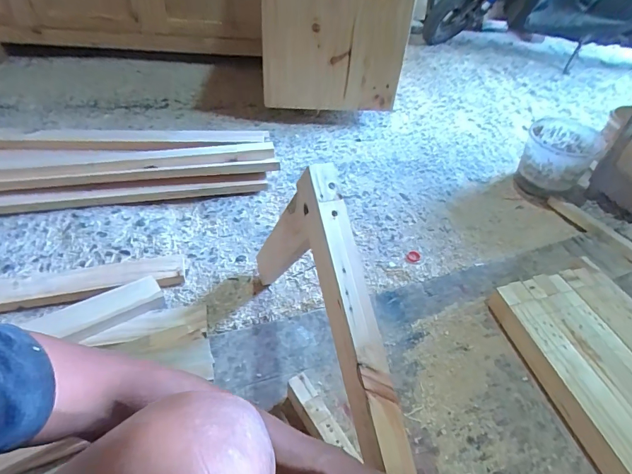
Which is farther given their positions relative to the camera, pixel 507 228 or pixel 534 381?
pixel 507 228

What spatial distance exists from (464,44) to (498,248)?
5.195 ft

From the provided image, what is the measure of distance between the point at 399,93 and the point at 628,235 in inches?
39.52

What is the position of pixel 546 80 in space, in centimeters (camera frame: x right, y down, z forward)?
(107.3, -72.8, 186.0)

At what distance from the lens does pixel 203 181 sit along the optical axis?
114.9 centimetres

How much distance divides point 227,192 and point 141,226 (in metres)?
0.251

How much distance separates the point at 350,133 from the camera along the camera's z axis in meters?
1.470

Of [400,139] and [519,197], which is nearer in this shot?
[519,197]

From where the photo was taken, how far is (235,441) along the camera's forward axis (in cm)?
24.3

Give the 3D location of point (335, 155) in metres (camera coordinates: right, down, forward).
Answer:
(0.066, -0.276, 1.353)

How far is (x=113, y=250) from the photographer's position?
1001 mm

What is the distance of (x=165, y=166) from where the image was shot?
3.766ft

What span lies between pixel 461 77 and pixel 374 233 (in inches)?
45.56

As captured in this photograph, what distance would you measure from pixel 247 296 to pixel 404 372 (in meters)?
0.384

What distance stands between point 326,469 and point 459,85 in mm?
1790

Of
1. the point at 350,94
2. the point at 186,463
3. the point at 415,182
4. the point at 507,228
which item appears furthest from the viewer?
the point at 350,94

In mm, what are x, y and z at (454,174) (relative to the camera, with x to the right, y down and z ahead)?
(452, -205, 1308)

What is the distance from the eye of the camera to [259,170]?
45.53 inches

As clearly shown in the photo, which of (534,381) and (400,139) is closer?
(534,381)

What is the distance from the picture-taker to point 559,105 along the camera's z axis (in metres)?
1.716

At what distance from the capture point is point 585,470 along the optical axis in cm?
67.4

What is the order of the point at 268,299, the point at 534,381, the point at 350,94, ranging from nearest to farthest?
the point at 534,381, the point at 268,299, the point at 350,94

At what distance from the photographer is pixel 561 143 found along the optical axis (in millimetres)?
1255
